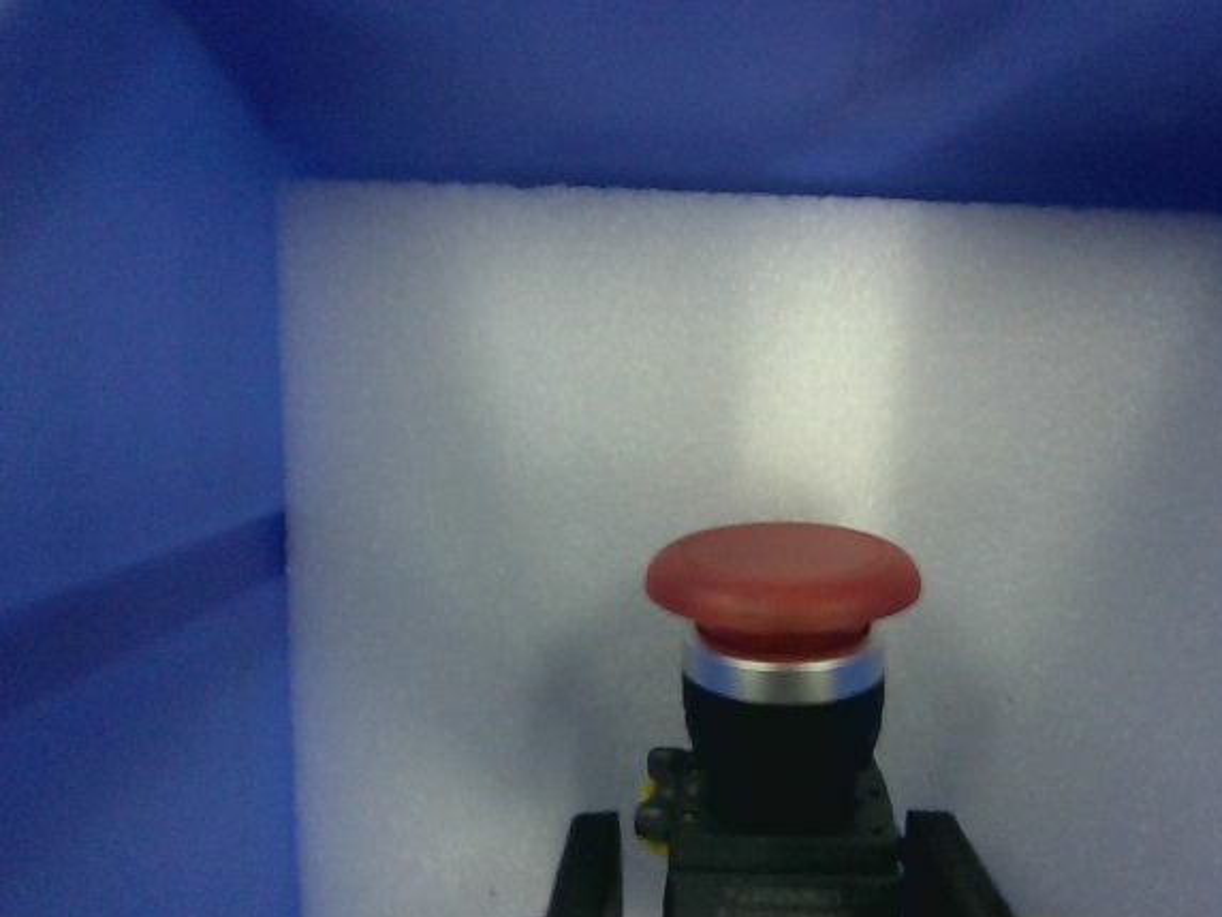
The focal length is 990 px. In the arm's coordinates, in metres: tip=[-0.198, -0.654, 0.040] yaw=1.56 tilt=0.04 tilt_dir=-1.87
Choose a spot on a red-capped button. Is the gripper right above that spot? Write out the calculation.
Red-capped button: at (780, 593)
Going straight down, the gripper lands at: (761, 870)
Gap right in the image ≈ 0.002 m
Gap up in the image ≈ 0.050 m
Image right, in the arm's axes = (cos(yaw), sin(yaw)) = (cos(1.56), sin(1.56)) = (0.011, 1.000)
Image up, in the arm's axes = (-sin(yaw), cos(yaw)) = (-1.000, 0.011)
Move = gap right * image right + gap up * image up = 0.002 * (0.011, 1.000) + 0.050 * (-1.000, 0.011) = (-0.050, 0.003) m
New position = tip + move = (-0.198, -0.654) + (-0.050, 0.003) = (-0.248, -0.651) m
Distance to move = sqrt((-0.050)^2 + 0.003^2) = 0.050 m
Lined up (within 0.02 m)? 0.050 >= 0.02, so no
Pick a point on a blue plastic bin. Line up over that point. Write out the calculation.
Blue plastic bin: at (154, 118)
Going straight down, the gripper lands at: (761, 870)
Gap right in the image ≈ -0.073 m
Gap up in the image ≈ 0.111 m
Image right, in the arm's axes = (cos(yaw), sin(yaw)) = (cos(1.56), sin(1.56)) = (0.011, 1.000)
Image up, in the arm's axes = (-sin(yaw), cos(yaw)) = (-1.000, 0.011)
Move = gap right * image right + gap up * image up = -0.073 * (0.011, 1.000) + 0.111 * (-1.000, 0.011) = (-0.112, -0.072) m
New position = tip + move = (-0.198, -0.654) + (-0.112, -0.072) = (-0.310, -0.726) m
Distance to move = sqrt((-0.112)^2 + (-0.072)^2) = 0.133 m
Lined up already (within 0.02 m)? 0.133 >= 0.02, so no
